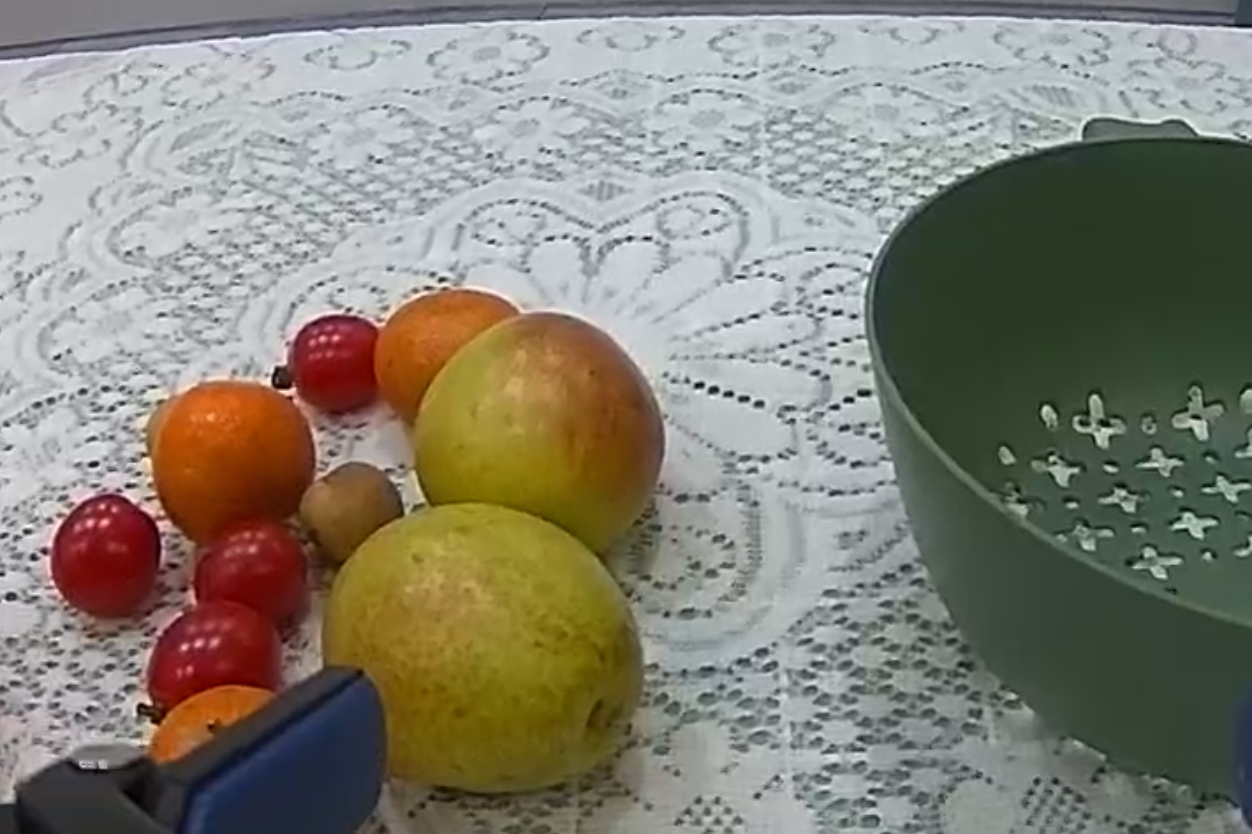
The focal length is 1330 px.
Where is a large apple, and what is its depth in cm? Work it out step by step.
Position in the image: (544, 419)
Endpoints: (429, 389), (663, 455)
Apparent size = sqrt((663 - 429)^2 + (455 - 389)^2) = 243 px
Physical size: about 6.1 cm
Distance from the camera = focal length * physical size / apparent size = 1330 * 6.1 / 243 = 33.4 cm
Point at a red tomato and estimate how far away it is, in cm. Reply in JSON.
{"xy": [104, 555], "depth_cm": 30.9}
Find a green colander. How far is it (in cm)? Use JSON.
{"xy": [1219, 412], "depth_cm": 39.0}
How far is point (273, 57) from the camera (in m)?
0.634
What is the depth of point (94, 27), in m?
1.779
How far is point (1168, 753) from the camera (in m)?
0.252
